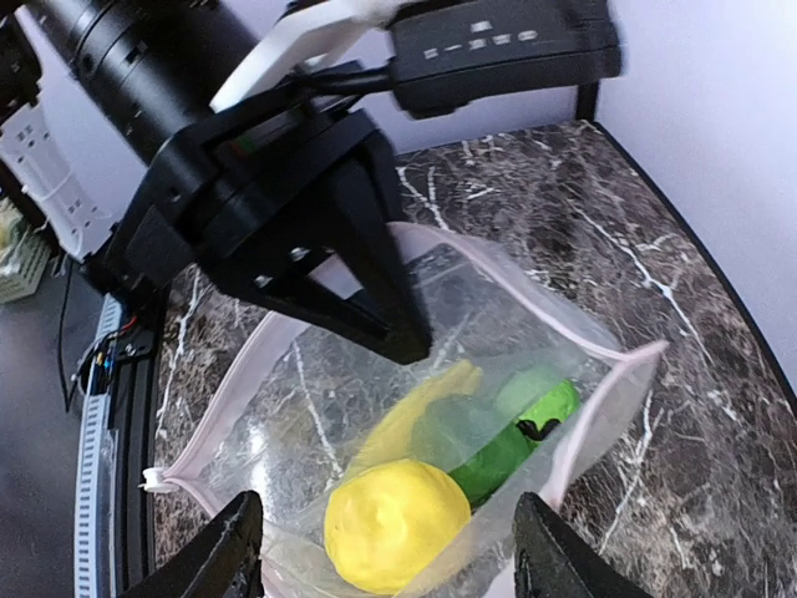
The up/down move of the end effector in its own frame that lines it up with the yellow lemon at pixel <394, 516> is 83 mm down.
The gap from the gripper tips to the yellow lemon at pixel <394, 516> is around 102 mm.
